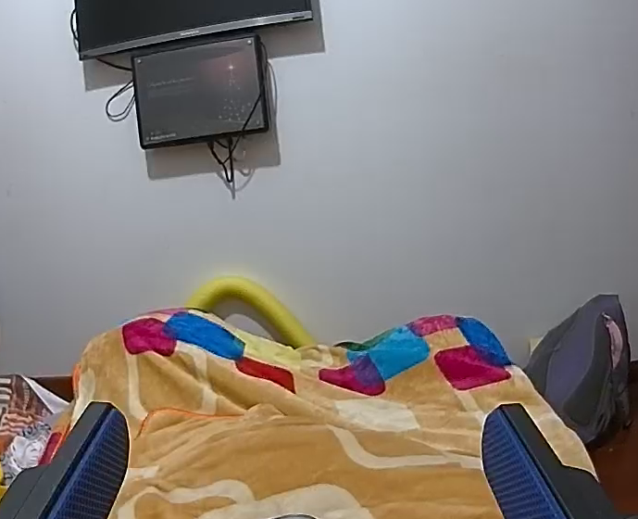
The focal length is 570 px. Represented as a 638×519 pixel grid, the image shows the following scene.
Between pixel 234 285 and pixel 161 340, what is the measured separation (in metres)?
0.805

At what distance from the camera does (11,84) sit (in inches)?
65.05

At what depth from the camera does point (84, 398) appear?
0.902 m

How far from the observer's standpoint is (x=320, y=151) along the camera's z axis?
1.674m

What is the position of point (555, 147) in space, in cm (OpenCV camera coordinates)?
(73.1, -34.5, 164.4)

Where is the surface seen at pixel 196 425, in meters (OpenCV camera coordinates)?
(-0.170, 0.233, 0.768)

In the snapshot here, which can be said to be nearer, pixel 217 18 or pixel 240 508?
pixel 240 508

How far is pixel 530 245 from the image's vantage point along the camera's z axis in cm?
171.2

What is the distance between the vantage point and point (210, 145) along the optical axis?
5.515ft

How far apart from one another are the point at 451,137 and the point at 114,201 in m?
1.058

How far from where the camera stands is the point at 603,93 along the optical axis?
160.0 centimetres

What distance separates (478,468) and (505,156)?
1273 millimetres

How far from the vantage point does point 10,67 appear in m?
1.640

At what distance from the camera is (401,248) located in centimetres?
172.9

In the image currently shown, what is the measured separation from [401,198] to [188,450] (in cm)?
120.1

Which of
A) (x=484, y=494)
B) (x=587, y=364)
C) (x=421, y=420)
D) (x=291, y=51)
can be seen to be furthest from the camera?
(x=291, y=51)

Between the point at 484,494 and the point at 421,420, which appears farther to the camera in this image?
the point at 421,420

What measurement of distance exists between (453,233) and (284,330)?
1.941 ft

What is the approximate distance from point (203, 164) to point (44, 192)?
1.819ft

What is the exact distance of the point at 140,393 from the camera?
854 millimetres

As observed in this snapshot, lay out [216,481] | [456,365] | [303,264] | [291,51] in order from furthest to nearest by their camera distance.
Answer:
[303,264], [291,51], [456,365], [216,481]

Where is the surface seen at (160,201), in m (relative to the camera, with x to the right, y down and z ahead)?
(-0.489, -0.180, 1.723)

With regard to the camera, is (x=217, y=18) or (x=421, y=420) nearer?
(x=421, y=420)
